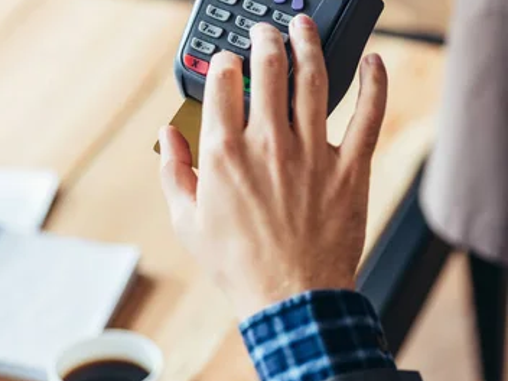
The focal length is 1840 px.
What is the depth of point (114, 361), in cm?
135.6
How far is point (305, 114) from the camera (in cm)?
98.8
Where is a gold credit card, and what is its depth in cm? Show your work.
Pixel: (188, 126)
Endpoints: (189, 98), (194, 168)
Apparent size = √((194 − 189)² + (168 − 98)²) = 70 px
Real size ≈ 4.0 cm
Distance from the camera = focal length × real size / apparent size = 1840 × 4.0 / 70 = 105.1 cm
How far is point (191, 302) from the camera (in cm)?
148.6
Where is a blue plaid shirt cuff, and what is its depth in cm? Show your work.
Pixel: (313, 341)
Endpoints: (251, 357), (380, 325)
Apparent size = √((380 − 251)² + (357 − 325)²) = 133 px
Real size ≈ 7.1 cm
Distance from the camera = focal length × real size / apparent size = 1840 × 7.1 / 133 = 98.2 cm
